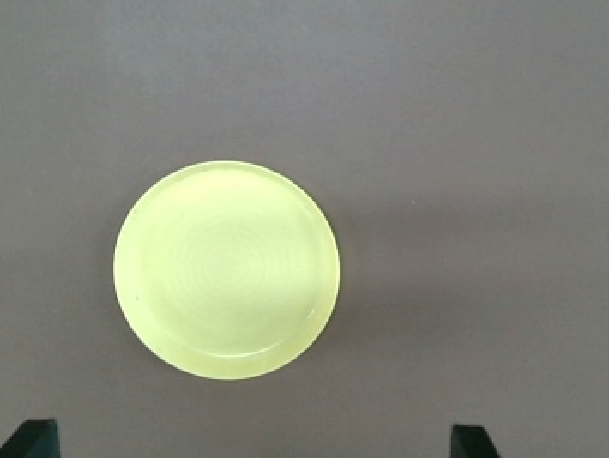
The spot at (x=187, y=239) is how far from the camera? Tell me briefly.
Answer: The spot at (x=187, y=239) sits 0.554 meters from the camera.
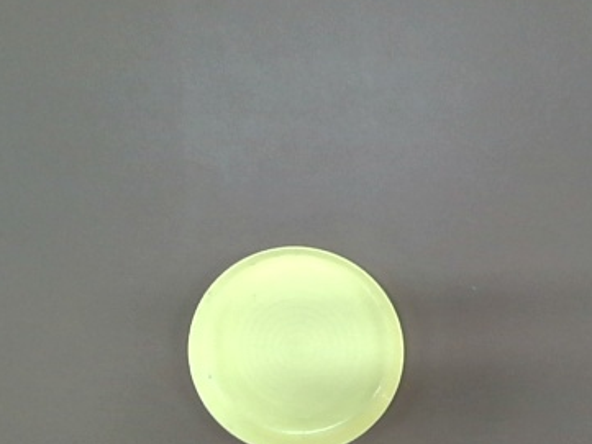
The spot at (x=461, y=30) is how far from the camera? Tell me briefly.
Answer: The spot at (x=461, y=30) sits 0.531 meters from the camera.
